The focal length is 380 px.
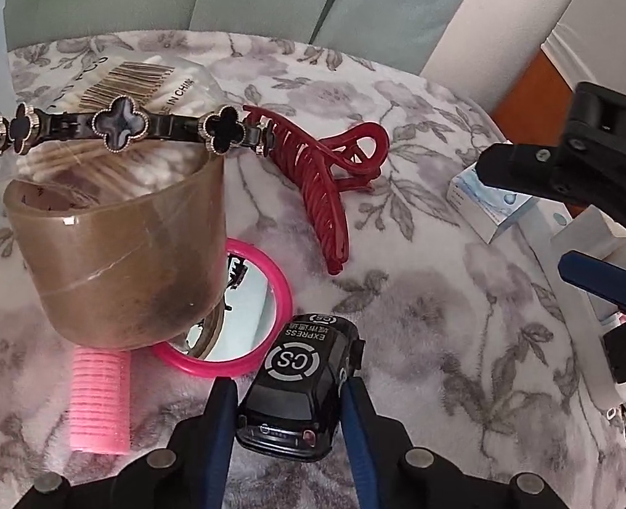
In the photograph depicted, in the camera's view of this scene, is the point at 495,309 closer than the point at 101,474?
No

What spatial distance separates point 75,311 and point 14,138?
0.207 ft

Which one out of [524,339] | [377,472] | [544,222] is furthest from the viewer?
[544,222]

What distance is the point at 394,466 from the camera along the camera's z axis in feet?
0.245

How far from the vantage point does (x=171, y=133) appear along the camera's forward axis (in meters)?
0.109

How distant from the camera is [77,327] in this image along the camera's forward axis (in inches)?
4.38

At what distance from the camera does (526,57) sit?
330 millimetres

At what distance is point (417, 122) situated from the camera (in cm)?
30.9

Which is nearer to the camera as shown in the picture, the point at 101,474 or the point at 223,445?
the point at 223,445

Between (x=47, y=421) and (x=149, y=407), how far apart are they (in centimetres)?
4.6

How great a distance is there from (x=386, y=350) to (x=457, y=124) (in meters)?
0.254

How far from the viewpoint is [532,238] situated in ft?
0.856

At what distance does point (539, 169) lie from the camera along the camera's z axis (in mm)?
107

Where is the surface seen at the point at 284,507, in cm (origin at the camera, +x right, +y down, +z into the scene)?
(-1.0, 9.9, 12.5)

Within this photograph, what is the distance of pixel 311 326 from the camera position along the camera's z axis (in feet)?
0.417

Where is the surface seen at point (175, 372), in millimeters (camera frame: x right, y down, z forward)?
(-57, 49, 144)

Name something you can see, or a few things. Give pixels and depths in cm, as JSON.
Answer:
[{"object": "toy car", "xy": [305, 392], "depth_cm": 10.4}]

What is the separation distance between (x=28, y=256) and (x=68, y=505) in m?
0.084
